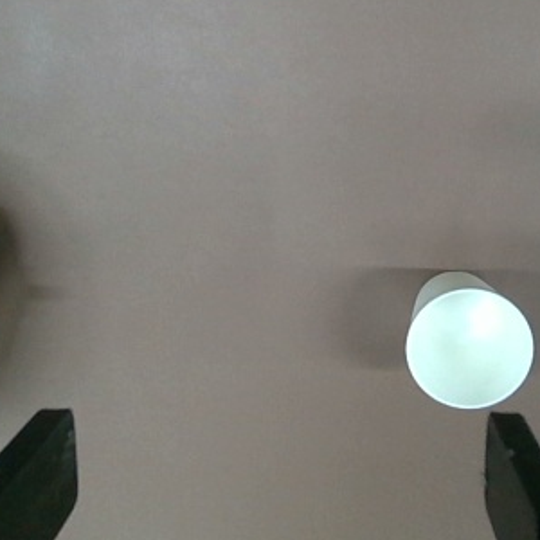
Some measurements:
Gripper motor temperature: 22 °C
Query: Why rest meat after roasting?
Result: Resting helps the meat keep its juices when it is cut.
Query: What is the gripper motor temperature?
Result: 22 °C
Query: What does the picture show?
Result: A white cup on a plain greyish-brown surface, seen from above between two dark gripper fingers.
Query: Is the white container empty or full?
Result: It looks empty.
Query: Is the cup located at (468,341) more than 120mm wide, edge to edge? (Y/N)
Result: N
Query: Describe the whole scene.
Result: A camera looks down at a plain greyish-brown surface with a white cup on the right side. Dark gripper fingers show at the two lower corners. Soft shadows fall around the cup and at the left edge.
